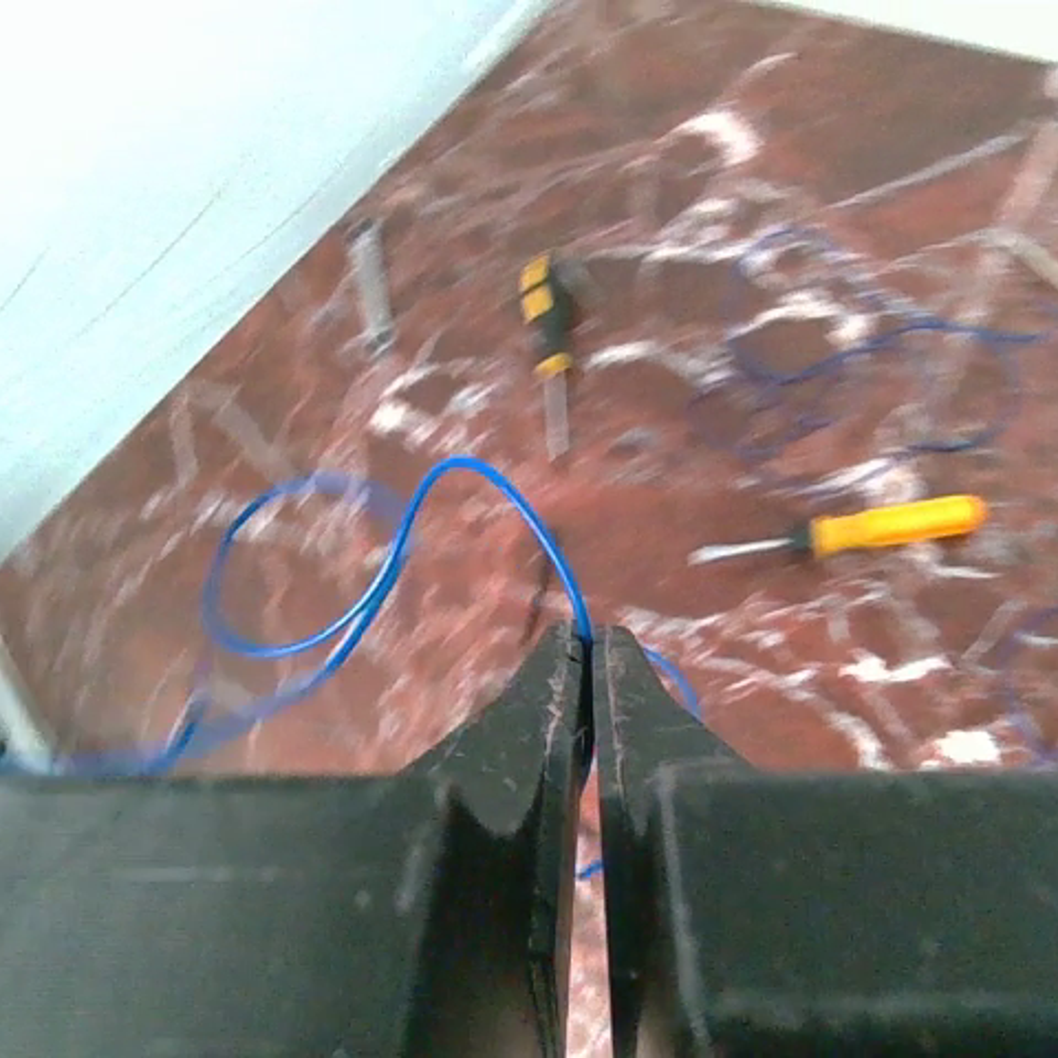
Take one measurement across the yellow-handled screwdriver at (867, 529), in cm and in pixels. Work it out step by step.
True size ≈ 13.9 cm
Edges: (690, 558), (986, 510)
Apparent size = √((986 − 690)² + (558 − 510)²) = 300 px
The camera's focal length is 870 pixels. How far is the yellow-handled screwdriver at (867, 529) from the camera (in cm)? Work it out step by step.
Distance = focal length × true size / apparent size = 870 × 13.9 / 300 = 40.3 cm
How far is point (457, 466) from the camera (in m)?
0.514
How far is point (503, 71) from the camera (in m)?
0.684
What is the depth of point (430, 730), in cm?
44.4
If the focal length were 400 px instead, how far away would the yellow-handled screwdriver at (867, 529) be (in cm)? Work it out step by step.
Distance = focal length × true size / apparent size = 400 × 13.9 / 300 = 18.5 cm
